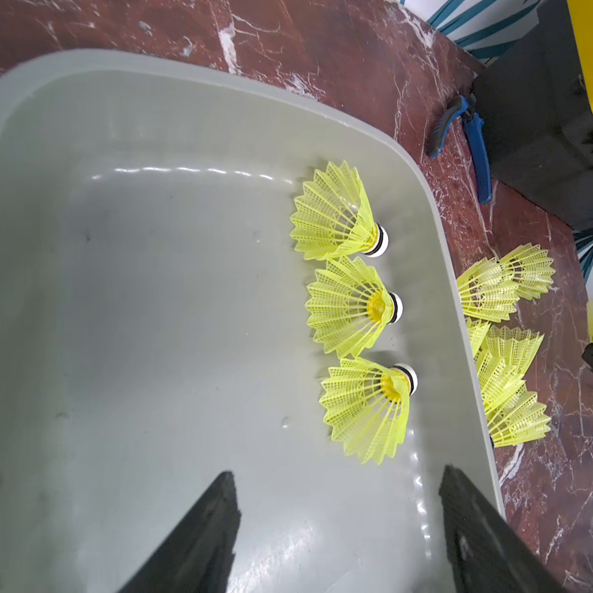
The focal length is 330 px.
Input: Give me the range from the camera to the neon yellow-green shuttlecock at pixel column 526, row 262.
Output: 38.6 cm
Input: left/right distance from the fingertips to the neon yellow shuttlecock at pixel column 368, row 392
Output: 2.1 cm right
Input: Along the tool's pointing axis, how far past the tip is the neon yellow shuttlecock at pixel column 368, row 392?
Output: 12.3 cm
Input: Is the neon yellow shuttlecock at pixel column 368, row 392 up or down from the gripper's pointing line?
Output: down
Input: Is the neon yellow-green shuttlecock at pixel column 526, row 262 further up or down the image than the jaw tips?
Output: up
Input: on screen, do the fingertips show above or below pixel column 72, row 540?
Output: above
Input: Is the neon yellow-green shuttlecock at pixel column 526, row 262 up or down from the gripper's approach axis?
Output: down
